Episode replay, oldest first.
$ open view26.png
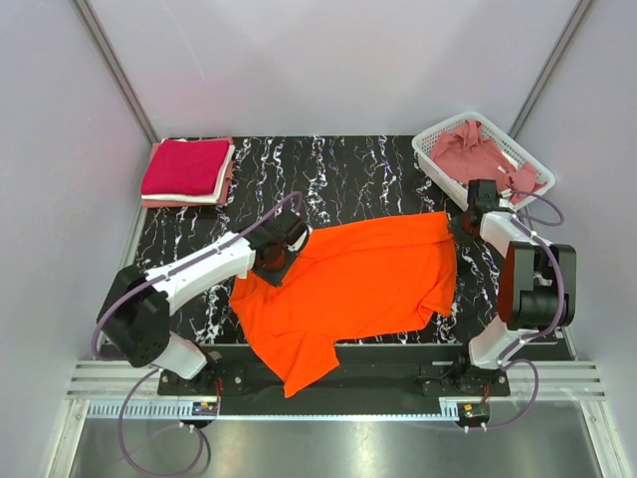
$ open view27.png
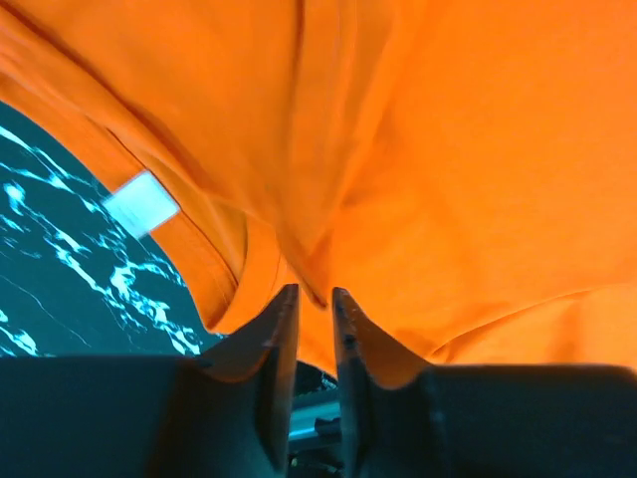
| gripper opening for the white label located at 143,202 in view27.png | 1.2 in |
